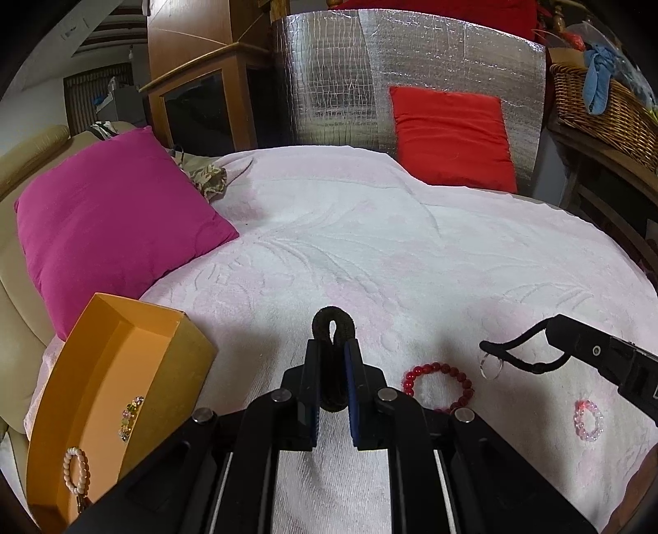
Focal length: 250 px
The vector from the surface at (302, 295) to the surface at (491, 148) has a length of 0.750 m.
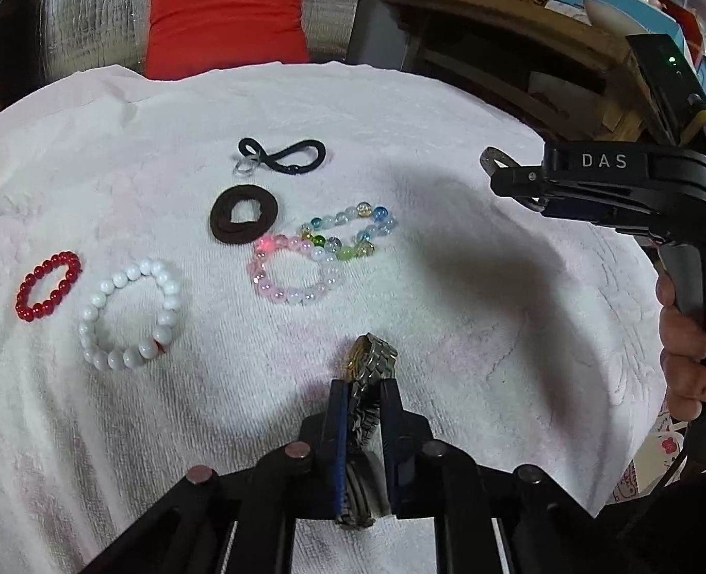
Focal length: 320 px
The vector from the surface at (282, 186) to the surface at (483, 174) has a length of 0.197 m.
